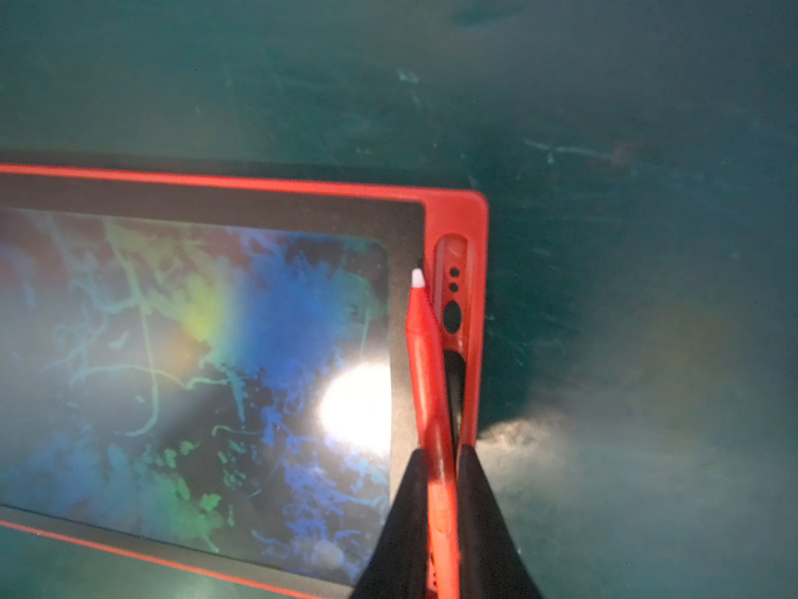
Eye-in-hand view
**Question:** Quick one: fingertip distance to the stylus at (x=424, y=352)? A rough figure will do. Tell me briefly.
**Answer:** Looks like 4 centimetres.

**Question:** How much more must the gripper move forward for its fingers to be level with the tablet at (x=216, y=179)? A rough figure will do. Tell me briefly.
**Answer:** 3 centimetres along the approach axis.

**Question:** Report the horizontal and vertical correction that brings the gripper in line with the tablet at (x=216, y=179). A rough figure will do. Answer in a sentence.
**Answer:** 6 centimetres left and 7 centimetres up should do it.

